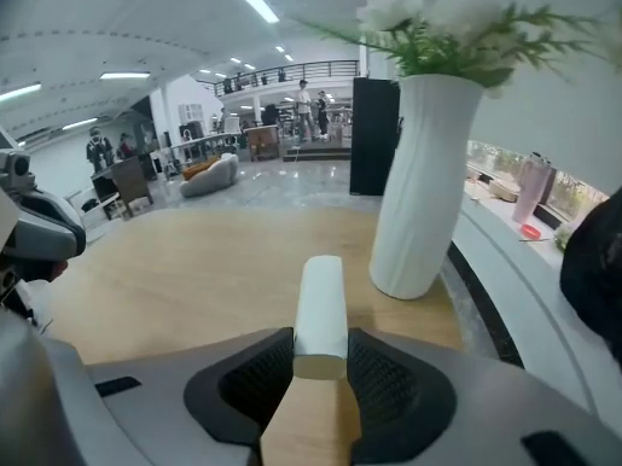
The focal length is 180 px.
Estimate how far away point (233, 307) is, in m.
0.217
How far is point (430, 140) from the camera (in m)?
0.128
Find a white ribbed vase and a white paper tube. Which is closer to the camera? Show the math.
White ribbed vase: pixel (425, 186), depth: about 14.4 cm
White paper tube: pixel (320, 321), depth: about 11.4 cm
Depths: 11.4 < 14.4
Answer: white paper tube
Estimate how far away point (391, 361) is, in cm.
6.9
